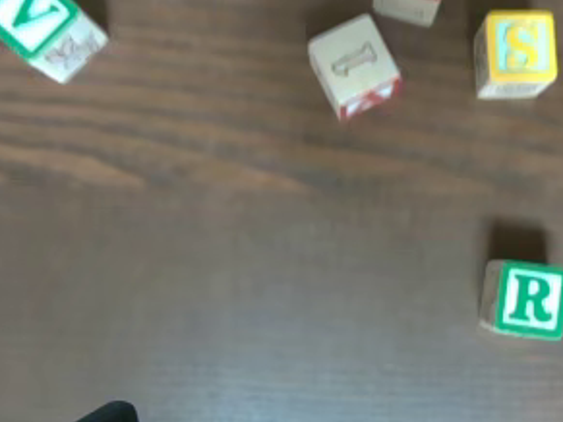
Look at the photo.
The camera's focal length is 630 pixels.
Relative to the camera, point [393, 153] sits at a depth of 0.288 metres.
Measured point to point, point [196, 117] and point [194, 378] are 0.117 metres apart.
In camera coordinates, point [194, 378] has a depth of 0.291 metres.
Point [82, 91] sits 0.306 metres from the camera.
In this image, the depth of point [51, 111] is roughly 0.307 metres.
